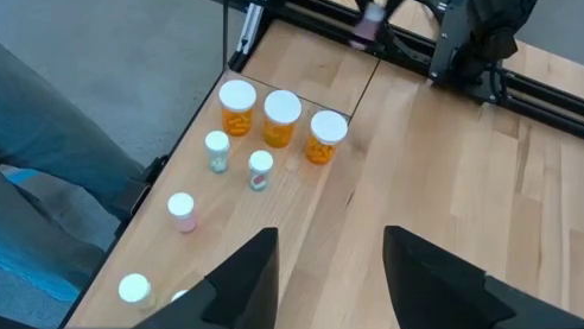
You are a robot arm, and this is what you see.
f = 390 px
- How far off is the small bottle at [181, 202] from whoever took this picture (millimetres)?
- Roughly 405 millimetres.
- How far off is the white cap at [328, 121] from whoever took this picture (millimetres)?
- Roughly 475 millimetres.
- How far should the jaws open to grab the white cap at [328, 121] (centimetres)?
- Roughly 4.4 centimetres.
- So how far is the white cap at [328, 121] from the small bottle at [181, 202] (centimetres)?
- Roughly 19.9 centimetres.
